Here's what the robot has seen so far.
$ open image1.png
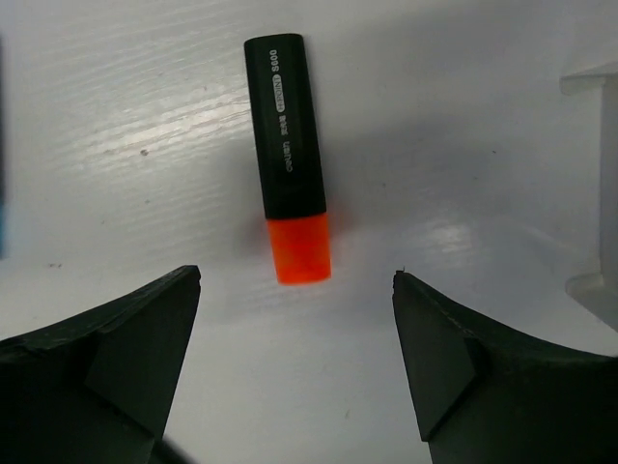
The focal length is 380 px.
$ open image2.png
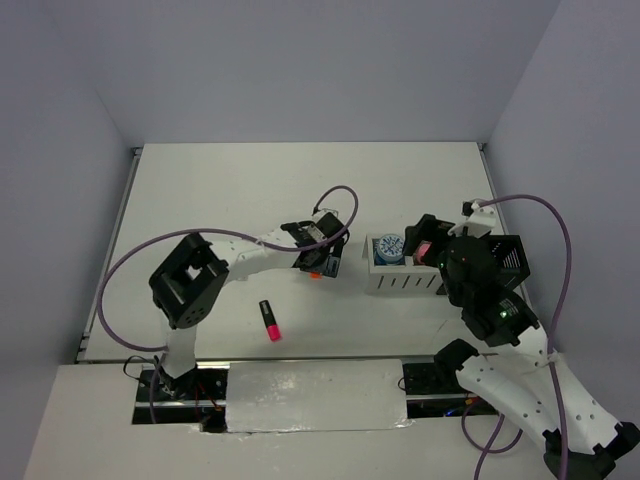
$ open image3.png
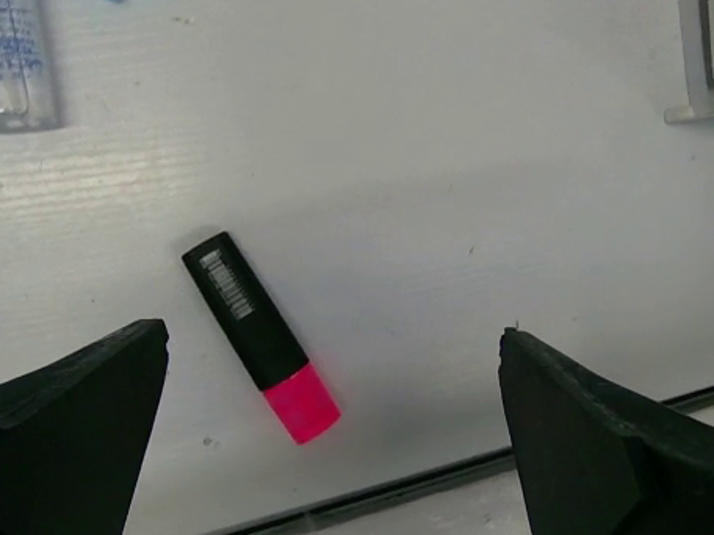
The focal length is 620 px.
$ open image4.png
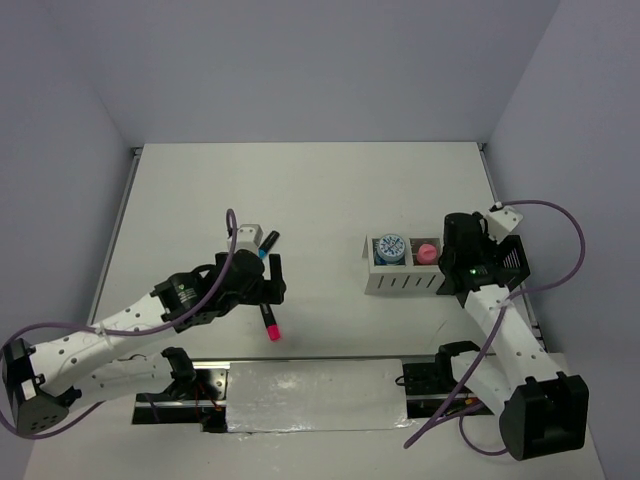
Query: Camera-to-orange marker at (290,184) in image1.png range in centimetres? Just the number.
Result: 16
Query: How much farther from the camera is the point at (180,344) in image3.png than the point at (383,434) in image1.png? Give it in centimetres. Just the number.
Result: 6
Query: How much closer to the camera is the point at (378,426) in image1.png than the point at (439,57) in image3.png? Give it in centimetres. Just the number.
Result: 8
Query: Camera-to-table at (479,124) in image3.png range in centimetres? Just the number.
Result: 31
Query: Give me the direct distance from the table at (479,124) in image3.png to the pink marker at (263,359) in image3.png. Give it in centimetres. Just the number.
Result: 16
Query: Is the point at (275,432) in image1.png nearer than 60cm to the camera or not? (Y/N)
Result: Y.
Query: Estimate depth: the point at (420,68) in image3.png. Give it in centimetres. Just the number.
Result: 30
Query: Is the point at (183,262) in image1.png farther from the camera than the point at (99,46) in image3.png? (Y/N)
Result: N.
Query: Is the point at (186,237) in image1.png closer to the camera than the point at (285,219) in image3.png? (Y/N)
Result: Y.
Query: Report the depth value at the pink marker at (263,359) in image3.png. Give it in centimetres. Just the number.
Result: 28
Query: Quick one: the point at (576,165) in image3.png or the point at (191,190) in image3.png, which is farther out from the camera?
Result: point at (576,165) in image3.png
